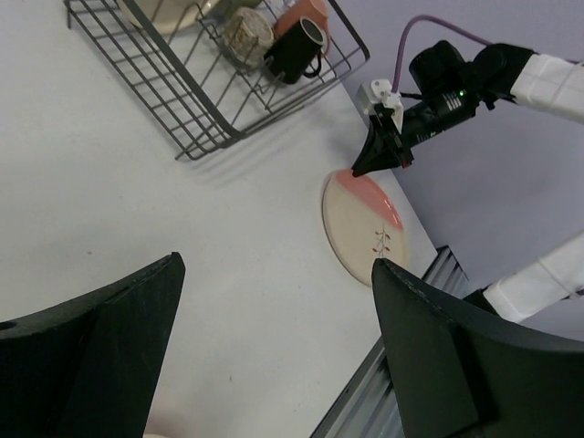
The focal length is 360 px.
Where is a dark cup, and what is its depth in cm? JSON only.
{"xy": [288, 58], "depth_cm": 53.8}
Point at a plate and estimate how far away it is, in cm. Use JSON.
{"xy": [363, 227], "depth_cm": 59.8}
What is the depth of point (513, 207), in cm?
69.3
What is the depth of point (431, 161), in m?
0.750
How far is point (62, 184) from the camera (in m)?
0.318
